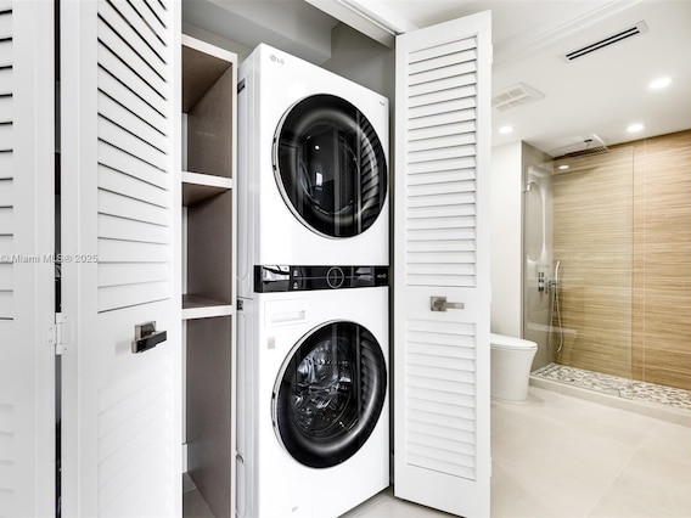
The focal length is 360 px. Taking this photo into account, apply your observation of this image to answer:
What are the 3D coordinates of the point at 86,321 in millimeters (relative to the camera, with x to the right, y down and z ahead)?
(-466, 113, 620)

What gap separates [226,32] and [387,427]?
7.10 ft

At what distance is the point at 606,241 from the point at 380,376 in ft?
9.05

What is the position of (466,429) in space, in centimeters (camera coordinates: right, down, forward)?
(50, 72, 152)

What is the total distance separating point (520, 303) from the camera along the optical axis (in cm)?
340

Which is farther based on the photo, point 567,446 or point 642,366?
point 642,366

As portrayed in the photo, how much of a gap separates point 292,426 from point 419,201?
107 cm

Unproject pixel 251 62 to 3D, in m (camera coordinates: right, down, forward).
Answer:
(-0.35, -0.72, 1.30)

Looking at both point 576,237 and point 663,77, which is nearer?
point 663,77

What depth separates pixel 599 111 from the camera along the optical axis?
109 inches

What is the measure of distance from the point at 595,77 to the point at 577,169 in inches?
49.4

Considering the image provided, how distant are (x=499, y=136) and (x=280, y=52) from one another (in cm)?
263

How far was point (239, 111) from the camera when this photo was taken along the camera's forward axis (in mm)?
1360

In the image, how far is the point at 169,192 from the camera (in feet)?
2.96

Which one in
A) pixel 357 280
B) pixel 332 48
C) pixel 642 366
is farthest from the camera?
pixel 642 366

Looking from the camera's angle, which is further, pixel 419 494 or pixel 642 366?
pixel 642 366

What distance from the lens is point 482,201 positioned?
1.49 meters

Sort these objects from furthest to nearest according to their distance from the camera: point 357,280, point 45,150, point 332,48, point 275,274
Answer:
point 332,48 → point 357,280 → point 275,274 → point 45,150

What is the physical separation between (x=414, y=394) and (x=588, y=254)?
2.58 meters

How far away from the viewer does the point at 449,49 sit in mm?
1535

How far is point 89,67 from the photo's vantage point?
24.2 inches

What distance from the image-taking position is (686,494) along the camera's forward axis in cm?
176

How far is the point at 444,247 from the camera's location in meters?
1.56
